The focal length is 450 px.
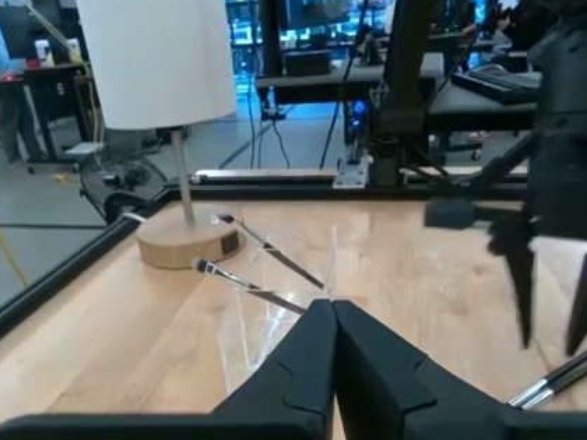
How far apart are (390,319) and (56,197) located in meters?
3.807

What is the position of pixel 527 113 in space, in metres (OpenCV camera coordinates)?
(0.510, -0.231, 1.000)

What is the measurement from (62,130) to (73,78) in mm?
660

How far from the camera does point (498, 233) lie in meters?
0.303

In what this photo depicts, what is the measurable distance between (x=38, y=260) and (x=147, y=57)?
8.343 ft

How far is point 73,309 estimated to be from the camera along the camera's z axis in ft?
1.542

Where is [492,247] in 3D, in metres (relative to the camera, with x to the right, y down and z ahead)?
(0.134, 0.019, 0.306)

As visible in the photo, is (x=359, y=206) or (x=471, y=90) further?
(x=471, y=90)

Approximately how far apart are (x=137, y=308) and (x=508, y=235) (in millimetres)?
355

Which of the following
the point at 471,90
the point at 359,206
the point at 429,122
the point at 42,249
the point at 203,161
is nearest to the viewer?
the point at 359,206

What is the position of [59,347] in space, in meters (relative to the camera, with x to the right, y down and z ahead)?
(-0.218, 0.119, 0.411)

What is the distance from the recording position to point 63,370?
379 mm

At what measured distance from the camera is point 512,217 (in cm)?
30.1

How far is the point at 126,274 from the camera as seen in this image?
1.764 feet

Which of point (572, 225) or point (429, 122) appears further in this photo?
point (429, 122)

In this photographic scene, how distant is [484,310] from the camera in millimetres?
423

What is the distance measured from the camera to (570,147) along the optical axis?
0.888 feet

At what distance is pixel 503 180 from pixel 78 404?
25.16 inches

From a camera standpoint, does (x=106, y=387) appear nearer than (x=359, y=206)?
Yes

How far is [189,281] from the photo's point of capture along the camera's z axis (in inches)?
20.19

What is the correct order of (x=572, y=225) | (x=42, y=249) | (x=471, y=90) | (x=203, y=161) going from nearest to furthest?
(x=572, y=225) → (x=471, y=90) → (x=42, y=249) → (x=203, y=161)

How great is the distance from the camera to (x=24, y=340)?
1.392 feet
